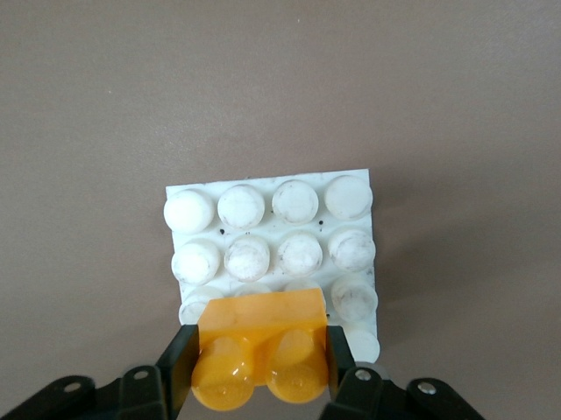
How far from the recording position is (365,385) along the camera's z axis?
0.108m

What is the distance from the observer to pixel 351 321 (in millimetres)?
211

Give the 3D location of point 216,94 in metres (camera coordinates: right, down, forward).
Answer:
(-0.041, -0.074, 0.209)

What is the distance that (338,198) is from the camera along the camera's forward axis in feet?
0.644

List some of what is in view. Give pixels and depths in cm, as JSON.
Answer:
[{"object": "yellow block", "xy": [262, 349], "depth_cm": 15.2}]

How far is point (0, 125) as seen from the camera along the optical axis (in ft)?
0.691

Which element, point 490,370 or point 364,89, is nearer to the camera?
point 364,89

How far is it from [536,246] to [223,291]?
0.209 meters

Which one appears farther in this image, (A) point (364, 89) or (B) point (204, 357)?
(A) point (364, 89)

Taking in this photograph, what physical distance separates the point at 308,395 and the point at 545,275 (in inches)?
7.54

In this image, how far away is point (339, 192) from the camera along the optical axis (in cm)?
19.6

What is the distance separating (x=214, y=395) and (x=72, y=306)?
149mm

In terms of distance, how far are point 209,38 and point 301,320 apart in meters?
0.171

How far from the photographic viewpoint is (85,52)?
0.205m

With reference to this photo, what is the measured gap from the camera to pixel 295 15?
202mm

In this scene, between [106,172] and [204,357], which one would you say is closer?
[204,357]

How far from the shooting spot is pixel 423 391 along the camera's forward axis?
102mm

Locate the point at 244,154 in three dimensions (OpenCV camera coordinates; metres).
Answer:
(-0.024, -0.037, 0.214)
